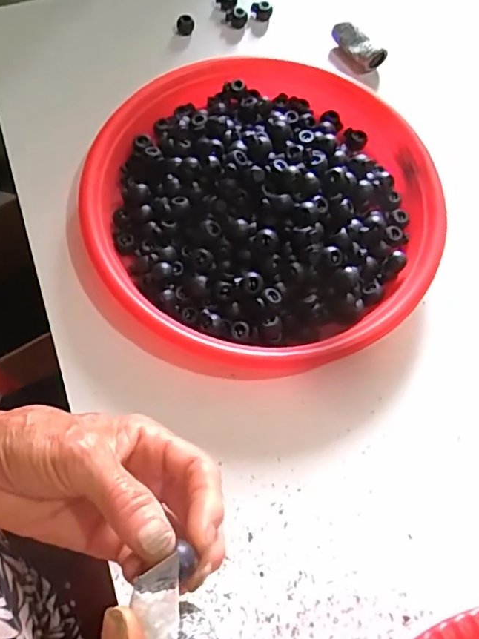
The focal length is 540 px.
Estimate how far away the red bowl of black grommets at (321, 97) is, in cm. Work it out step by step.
Endpoints: (79, 217), (446, 217)
Real size ≈ 26.8 cm
Size in the image = 446 − 79 = 367 px
Depth = focal length × real size / size in the image = 540 × 26.8 / 367 = 39.4 cm
